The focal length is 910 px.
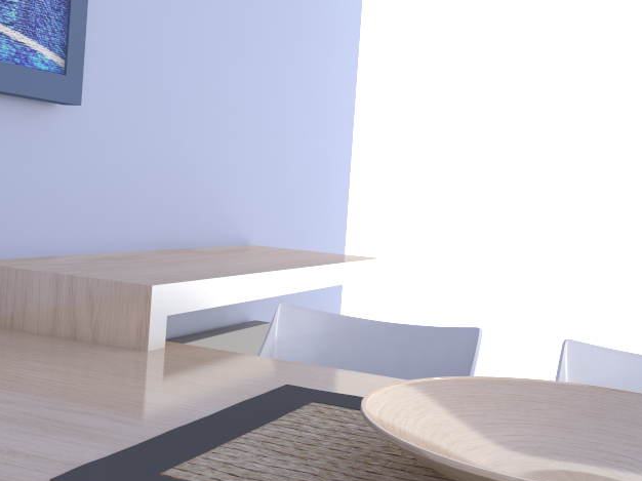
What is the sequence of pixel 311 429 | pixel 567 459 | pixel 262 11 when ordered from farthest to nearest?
1. pixel 262 11
2. pixel 311 429
3. pixel 567 459

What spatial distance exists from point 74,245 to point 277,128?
1.15 meters

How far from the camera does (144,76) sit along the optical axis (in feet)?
7.80

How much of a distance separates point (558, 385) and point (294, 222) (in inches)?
85.1

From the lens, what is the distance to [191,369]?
1.55 meters

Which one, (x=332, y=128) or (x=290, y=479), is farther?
(x=332, y=128)

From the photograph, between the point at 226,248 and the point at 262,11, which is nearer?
the point at 226,248

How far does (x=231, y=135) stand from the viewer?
112 inches

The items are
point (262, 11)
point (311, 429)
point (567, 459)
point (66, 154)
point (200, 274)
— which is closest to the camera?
point (567, 459)

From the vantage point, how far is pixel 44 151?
6.69 ft

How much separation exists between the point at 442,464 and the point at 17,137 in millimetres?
1418

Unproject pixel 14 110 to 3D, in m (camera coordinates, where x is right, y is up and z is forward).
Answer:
(-0.67, 0.28, 1.93)

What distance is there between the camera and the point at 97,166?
7.31 ft

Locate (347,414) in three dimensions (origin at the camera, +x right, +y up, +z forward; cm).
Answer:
(4, -25, 131)

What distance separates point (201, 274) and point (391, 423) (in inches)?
38.8

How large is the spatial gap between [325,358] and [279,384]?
0.46 metres

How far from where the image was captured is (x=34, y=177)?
201cm

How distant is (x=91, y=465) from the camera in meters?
0.99

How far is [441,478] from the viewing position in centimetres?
106

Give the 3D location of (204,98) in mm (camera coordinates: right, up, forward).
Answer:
(-347, 422, 2677)

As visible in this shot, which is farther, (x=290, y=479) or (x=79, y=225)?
(x=79, y=225)

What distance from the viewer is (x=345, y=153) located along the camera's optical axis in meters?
3.76

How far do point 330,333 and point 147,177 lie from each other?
0.78 meters
